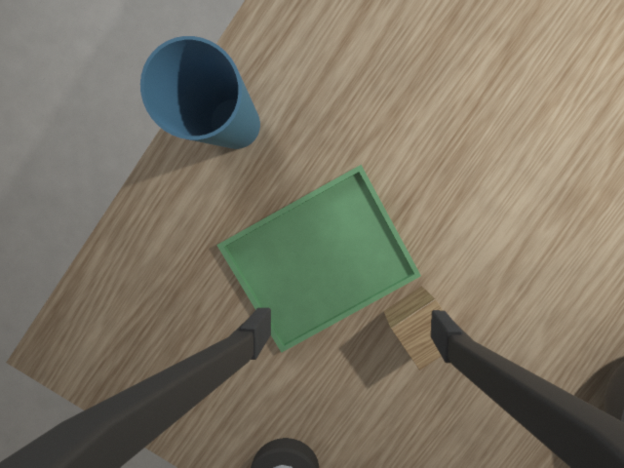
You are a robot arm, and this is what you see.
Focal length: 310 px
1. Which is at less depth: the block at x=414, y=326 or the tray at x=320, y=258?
The block
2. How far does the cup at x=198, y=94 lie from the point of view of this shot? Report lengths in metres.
0.35 m
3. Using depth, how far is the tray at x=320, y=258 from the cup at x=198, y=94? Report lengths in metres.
0.23 m
